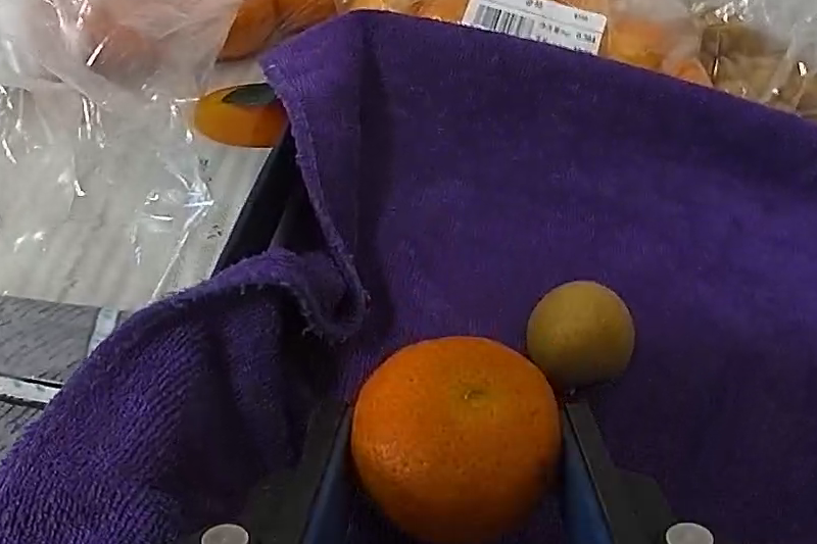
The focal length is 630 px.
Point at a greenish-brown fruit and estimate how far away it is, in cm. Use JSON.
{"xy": [580, 334], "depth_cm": 14.6}
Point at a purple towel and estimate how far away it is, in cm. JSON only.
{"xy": [721, 247], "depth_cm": 20.8}
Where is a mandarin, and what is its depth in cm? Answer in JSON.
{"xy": [455, 438], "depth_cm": 9.9}
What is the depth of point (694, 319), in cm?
18.2
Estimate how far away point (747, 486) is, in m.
0.146
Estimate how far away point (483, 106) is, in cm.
21.4
